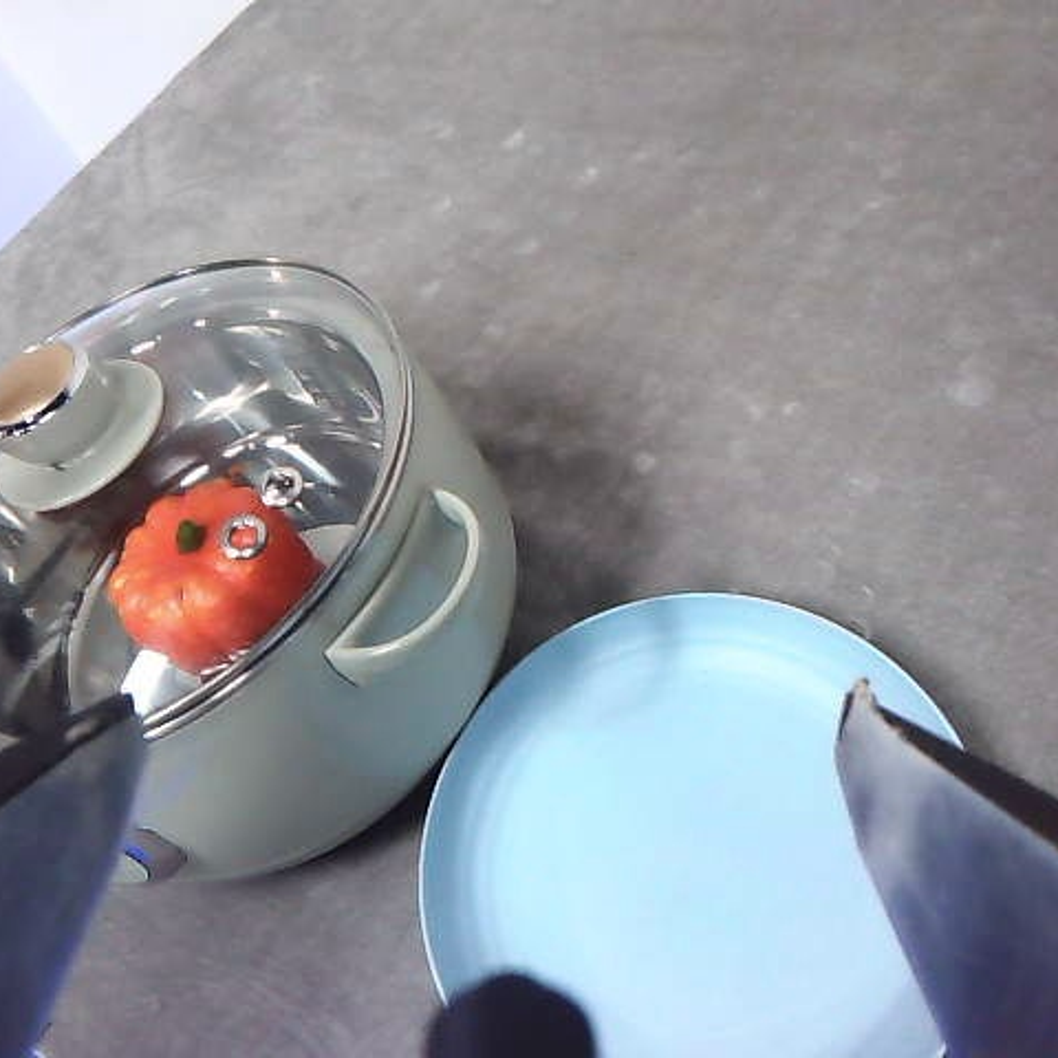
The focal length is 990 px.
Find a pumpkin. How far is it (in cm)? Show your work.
Position in the image: (197, 594)
Edges: (138, 643), (267, 507)
Size in the image = √((267 - 138)² + (643 - 507)²) = 187 px
Actual size ≈ 7.4 cm
Depth = focal length · actual size / size in the image = 990 · 7.4 / 187 = 39.2 cm
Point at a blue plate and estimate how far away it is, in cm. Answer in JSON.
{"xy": [642, 843], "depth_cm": 37.6}
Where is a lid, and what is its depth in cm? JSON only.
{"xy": [225, 375], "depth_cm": 46.7}
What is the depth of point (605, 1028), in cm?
34.3
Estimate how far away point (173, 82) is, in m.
0.93
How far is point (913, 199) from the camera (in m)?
0.51
